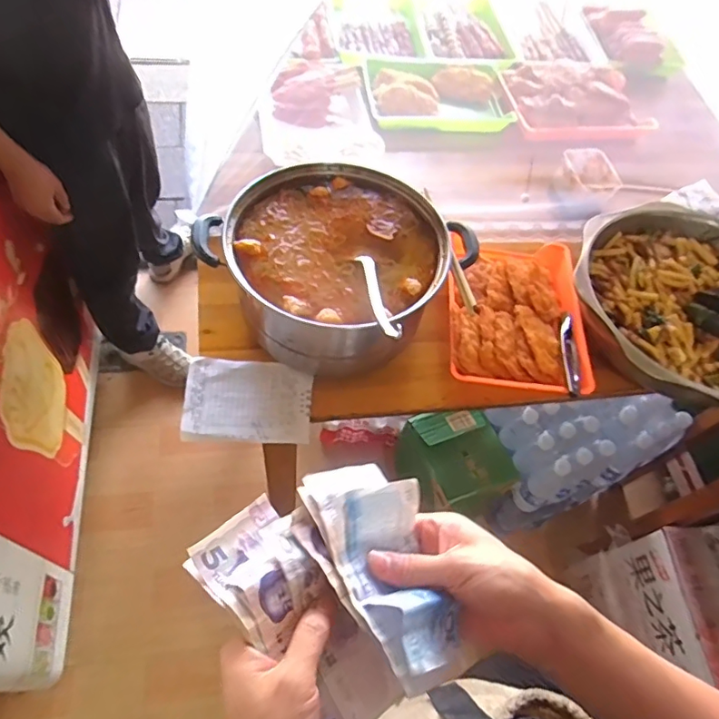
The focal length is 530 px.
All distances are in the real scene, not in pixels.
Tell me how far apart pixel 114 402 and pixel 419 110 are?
3.627 ft

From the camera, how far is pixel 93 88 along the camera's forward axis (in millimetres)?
903

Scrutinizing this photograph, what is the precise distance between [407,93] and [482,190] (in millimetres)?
275

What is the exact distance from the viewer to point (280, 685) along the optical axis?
10.52 inches

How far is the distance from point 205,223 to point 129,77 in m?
0.531

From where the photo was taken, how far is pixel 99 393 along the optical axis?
148.6cm

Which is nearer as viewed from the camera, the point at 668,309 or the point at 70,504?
the point at 668,309

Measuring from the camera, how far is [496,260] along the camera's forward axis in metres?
0.894

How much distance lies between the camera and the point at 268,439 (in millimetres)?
699

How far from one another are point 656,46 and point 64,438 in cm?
166.3

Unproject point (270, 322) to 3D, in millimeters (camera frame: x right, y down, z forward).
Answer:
(-116, -47, 686)

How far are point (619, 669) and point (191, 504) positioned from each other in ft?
4.307

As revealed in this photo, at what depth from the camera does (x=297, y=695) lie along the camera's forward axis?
0.268 metres

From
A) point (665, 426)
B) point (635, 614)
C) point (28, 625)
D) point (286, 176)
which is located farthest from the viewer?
point (665, 426)

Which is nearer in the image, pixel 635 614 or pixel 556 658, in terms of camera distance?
pixel 556 658

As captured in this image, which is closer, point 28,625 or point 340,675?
point 340,675

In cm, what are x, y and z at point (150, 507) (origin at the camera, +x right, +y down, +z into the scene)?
(-56.5, 40.2, 137.5)

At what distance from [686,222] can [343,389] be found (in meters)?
0.637

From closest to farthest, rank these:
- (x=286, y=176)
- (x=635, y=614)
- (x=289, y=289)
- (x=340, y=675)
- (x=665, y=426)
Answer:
(x=340, y=675), (x=289, y=289), (x=286, y=176), (x=635, y=614), (x=665, y=426)

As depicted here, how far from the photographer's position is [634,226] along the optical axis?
91.6cm

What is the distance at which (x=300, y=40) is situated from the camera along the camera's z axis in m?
1.189

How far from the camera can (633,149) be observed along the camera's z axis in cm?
120.5

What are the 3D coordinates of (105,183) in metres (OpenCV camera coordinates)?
(-0.499, -0.343, 1.033)
